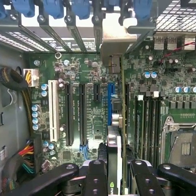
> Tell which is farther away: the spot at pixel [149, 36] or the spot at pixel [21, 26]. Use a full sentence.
Of the spot at pixel [149, 36] and the spot at pixel [21, 26], the more remote from the camera is the spot at pixel [149, 36].
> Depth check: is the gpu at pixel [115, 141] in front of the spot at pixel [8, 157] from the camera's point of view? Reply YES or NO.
YES
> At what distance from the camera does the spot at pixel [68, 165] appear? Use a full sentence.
Along the camera's viewing axis, the spot at pixel [68, 165] is 0.100 meters out.
